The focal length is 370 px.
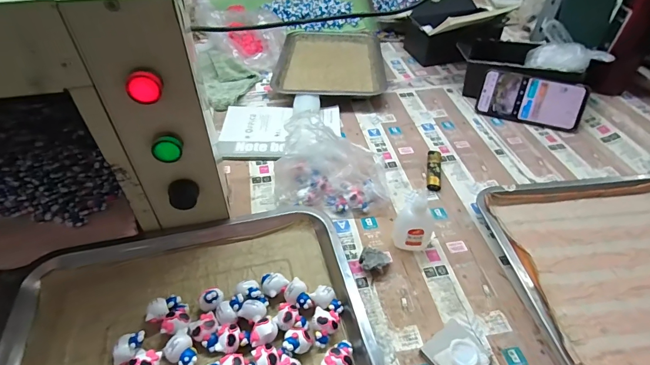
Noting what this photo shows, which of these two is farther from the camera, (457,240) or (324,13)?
(324,13)

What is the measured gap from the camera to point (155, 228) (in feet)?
1.439

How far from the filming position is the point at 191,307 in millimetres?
388

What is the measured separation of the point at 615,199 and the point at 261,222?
474mm

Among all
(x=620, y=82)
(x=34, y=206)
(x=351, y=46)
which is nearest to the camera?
(x=34, y=206)

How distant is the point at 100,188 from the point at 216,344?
10.87 inches

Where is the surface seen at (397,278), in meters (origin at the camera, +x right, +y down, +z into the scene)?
(0.083, 0.109, 0.424)

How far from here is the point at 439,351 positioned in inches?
13.94

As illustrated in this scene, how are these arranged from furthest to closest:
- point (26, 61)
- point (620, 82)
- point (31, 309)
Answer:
point (620, 82)
point (31, 309)
point (26, 61)

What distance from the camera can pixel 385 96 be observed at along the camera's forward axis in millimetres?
694

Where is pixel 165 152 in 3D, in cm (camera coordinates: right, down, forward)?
(-15.2, -2.9, 35.5)

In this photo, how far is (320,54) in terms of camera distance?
811 millimetres

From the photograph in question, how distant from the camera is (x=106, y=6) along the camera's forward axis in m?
0.277

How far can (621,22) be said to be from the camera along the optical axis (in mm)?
576

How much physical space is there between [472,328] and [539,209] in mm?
217

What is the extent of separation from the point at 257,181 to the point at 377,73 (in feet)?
1.124

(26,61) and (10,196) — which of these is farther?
(10,196)

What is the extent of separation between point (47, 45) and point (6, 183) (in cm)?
28.6

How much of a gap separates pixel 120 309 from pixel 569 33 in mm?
772

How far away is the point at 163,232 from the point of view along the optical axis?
445 millimetres

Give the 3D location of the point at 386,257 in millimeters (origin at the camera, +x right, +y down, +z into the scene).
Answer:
(72, 88, 435)

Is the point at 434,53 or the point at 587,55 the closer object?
the point at 587,55

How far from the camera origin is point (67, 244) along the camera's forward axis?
43.7 cm
